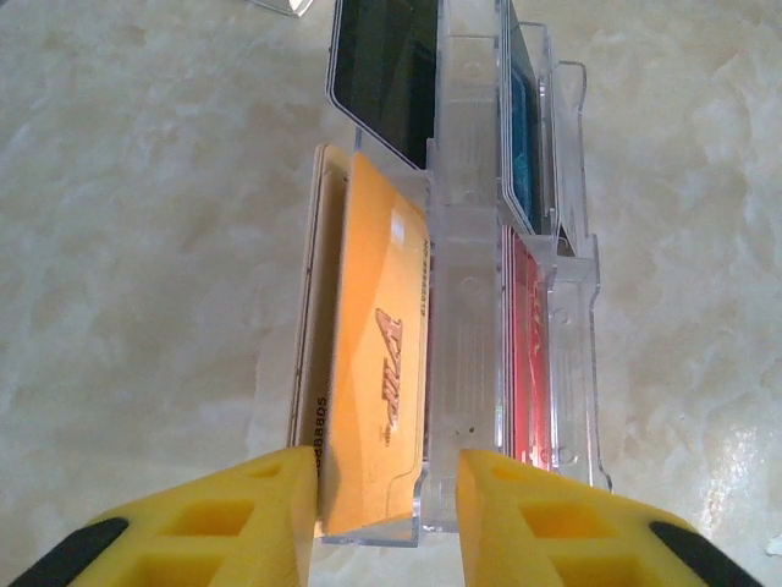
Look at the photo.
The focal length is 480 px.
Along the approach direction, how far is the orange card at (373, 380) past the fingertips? ~2.8 cm
